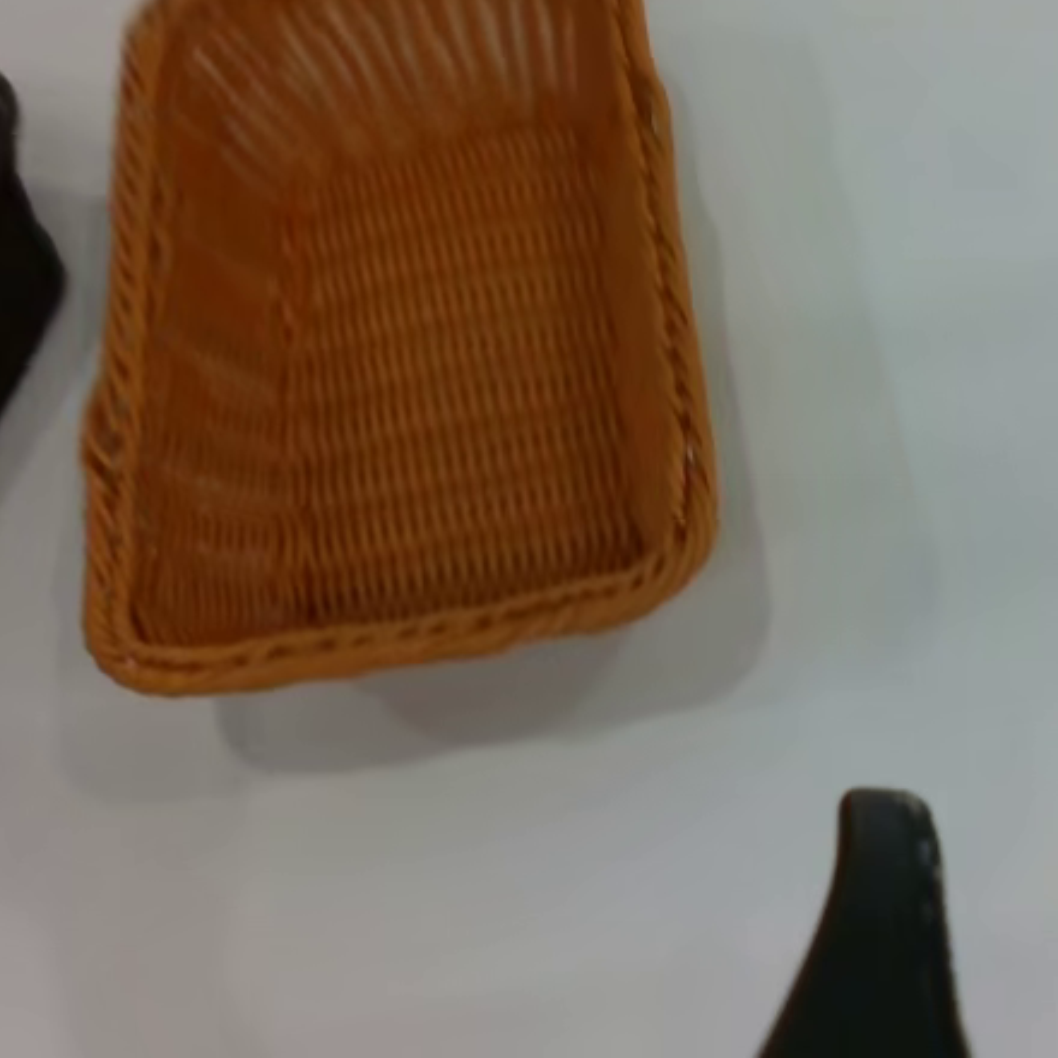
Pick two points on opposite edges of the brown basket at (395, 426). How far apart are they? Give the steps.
Physical span: about 19.5 cm
Edge pixels: (106, 332), (681, 256)
Span in the image = sqrt((681 - 106)^2 + (332 - 256)^2) = 580 px
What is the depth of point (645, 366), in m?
0.480
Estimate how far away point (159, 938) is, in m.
0.480
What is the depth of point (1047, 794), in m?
0.461
